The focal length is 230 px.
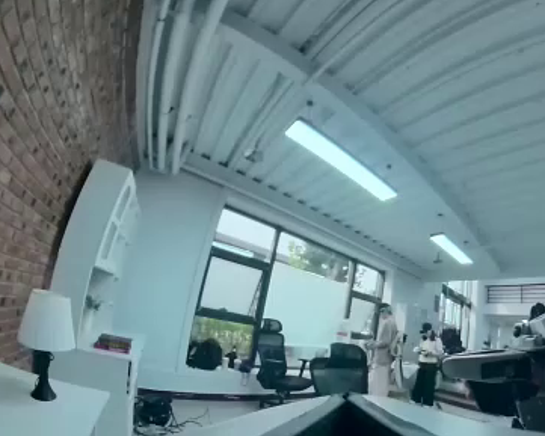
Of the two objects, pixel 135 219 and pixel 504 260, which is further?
pixel 504 260

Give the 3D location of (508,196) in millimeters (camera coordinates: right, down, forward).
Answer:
(2571, -443, 1794)

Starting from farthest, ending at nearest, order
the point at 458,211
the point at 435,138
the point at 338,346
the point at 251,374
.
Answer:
the point at 251,374 → the point at 458,211 → the point at 435,138 → the point at 338,346

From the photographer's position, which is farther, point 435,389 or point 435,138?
point 435,389

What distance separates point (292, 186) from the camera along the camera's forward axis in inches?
128.38

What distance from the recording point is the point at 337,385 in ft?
3.885

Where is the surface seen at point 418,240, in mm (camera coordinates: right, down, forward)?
(2538, 291, 3489)

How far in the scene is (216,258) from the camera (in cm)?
326.5

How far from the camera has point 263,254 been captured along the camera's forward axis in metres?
3.563

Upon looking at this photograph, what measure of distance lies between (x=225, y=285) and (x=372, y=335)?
314.3cm

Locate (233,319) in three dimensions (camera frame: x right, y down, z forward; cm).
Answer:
(-60.5, 138.3, 307.3)

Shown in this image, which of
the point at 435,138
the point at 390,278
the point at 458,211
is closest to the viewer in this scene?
the point at 435,138

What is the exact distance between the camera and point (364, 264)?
4.352 m

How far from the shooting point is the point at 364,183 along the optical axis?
2093mm

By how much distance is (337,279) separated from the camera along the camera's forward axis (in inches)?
157.24

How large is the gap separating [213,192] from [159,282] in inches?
52.15

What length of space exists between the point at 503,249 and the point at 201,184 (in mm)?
4877

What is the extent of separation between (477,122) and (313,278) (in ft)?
10.439

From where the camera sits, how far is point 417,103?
1553mm

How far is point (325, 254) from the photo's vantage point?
403.0 centimetres

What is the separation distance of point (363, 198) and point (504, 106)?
6.567 feet

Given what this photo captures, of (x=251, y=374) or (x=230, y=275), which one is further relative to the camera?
(x=230, y=275)

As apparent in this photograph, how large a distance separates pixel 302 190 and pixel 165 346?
263.7 cm
